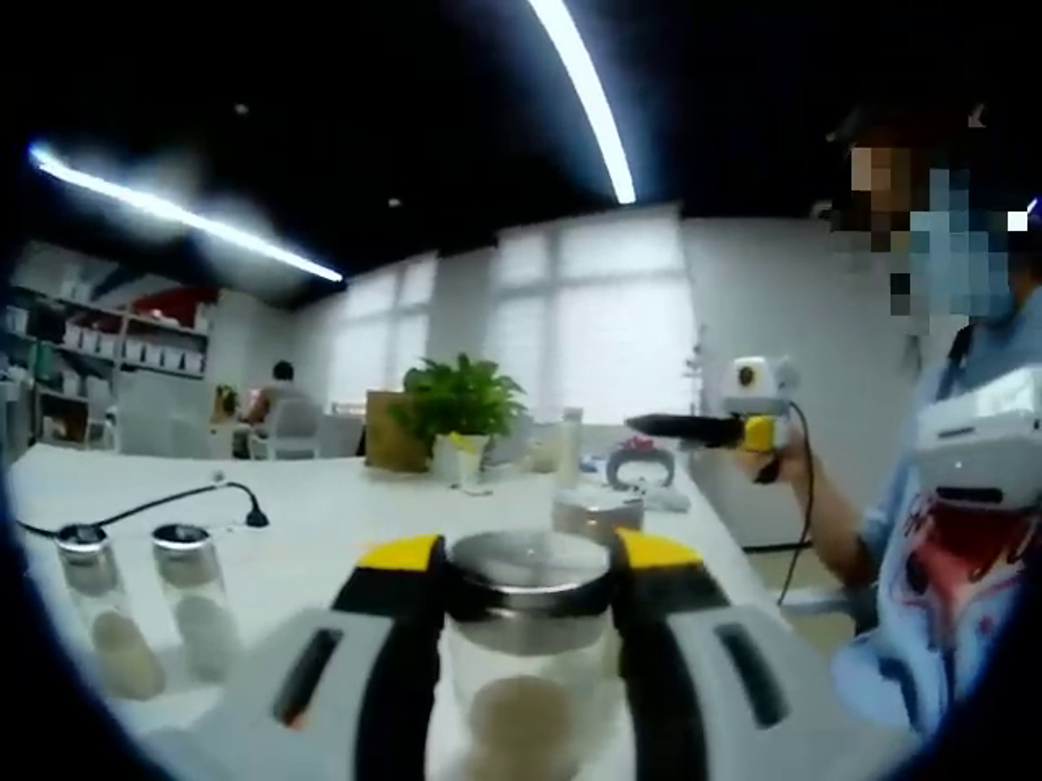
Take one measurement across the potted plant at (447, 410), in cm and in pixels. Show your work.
Physical span ≈ 33.0 cm
Opposite edges: (416, 439), (497, 366)
Span in pixels = √((497 - 416)² + (439 - 366)²) = 109 px
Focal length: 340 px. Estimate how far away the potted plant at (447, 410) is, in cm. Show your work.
Distance from the camera = focal length · physical span / span in pixels = 340 · 33.0 / 109 = 102.9 cm
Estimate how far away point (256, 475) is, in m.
0.609
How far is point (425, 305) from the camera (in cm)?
330.1
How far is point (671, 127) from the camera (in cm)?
180.2
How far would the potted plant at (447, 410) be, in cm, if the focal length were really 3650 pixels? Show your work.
Distance from the camera = focal length · physical span / span in pixels = 3650 · 33.0 / 109 = 1105.0 cm
